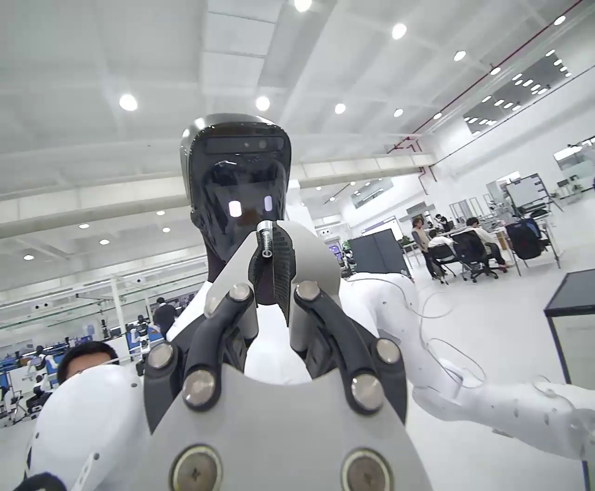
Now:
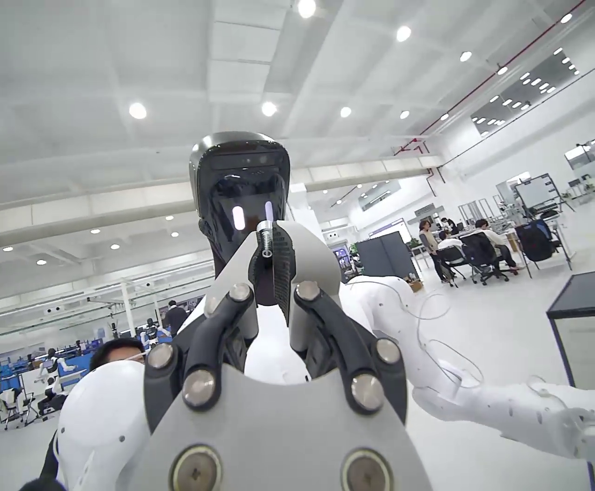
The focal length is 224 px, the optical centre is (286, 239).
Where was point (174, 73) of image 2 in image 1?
[165, 64]
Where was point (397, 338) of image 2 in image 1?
[400, 337]
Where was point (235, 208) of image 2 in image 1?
[232, 202]
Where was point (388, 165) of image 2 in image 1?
[381, 163]
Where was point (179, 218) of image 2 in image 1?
[171, 213]
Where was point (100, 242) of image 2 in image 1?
[89, 237]
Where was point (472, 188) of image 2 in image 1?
[462, 186]
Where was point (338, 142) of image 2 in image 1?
[332, 138]
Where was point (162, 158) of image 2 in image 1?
[152, 152]
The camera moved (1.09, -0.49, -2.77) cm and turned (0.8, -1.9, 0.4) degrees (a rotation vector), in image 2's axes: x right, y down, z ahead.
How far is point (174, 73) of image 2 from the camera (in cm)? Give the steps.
In image 1: (165, 64)
Lens distortion: too large to triangulate
Estimated depth ≈ 280.2 cm
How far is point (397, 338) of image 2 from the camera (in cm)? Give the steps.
In image 1: (400, 337)
Lens distortion: small
Corrected for the turn = (400, 337) rotated by (-0.8, 1.9, -0.4) degrees = (411, 342)
Shift in x = 411 - 397 = 14 px
Pixels from centre = 411 - 286 = 125 px
Depth = (focal length · move right - pixels from centre · move ahead) / shift = (224 · 1.09 - 125 · (-2.77)) / 14 = (244.16 - (-346.25)) / 14 = 590.41 / 14 = 42.2 cm
